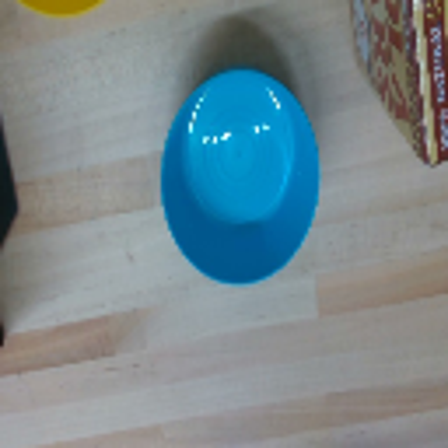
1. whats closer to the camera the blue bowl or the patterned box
The patterned box is closer to the camera.
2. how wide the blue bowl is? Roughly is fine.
roughly 120 millimetres
